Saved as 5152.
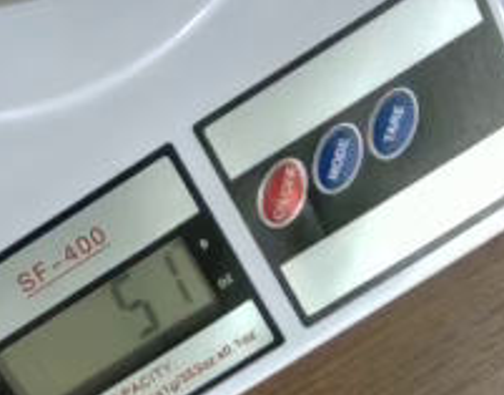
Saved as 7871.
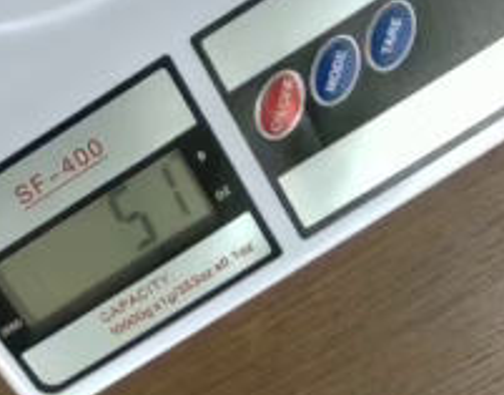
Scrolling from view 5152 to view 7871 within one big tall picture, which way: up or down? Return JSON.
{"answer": "down"}
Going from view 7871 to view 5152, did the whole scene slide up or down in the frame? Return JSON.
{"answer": "down"}
